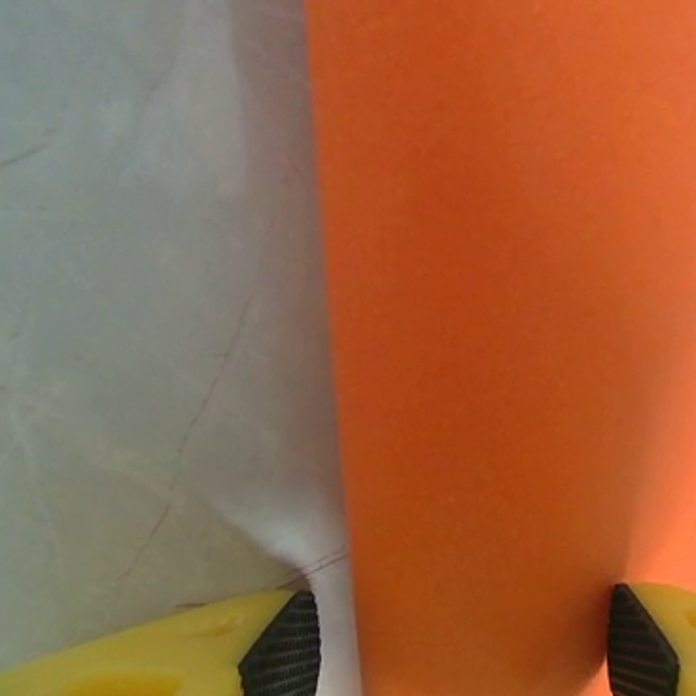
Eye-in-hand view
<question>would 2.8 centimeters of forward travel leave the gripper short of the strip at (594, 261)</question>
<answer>No.</answer>
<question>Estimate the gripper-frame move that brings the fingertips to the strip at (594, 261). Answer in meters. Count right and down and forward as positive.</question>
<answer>0.016, -0.043, 0.013</answer>
